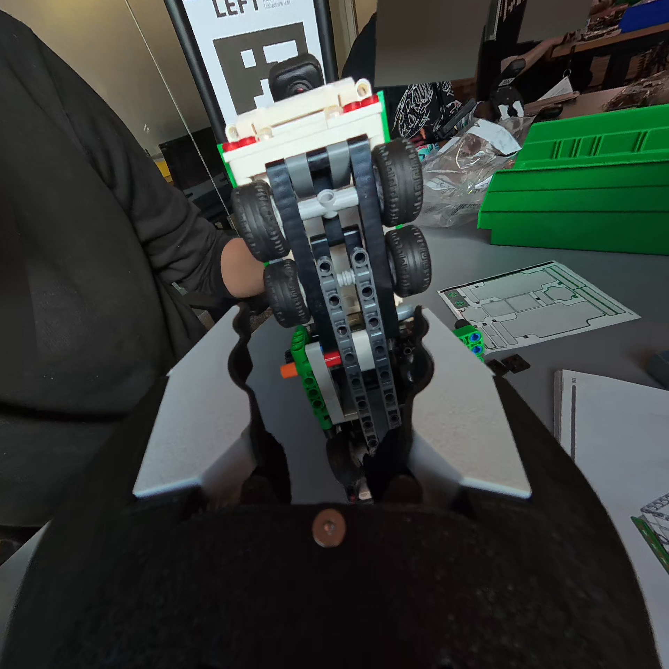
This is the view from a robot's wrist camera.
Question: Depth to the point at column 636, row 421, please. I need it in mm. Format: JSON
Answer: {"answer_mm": 194}

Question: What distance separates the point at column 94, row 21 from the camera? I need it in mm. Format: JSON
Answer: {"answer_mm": 1263}

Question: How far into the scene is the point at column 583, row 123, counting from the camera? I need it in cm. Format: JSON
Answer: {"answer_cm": 40.9}

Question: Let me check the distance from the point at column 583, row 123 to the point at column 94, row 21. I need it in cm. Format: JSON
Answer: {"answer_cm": 200.7}

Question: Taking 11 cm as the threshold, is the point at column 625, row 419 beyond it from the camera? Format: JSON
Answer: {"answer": true}

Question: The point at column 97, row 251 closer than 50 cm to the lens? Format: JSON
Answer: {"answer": true}

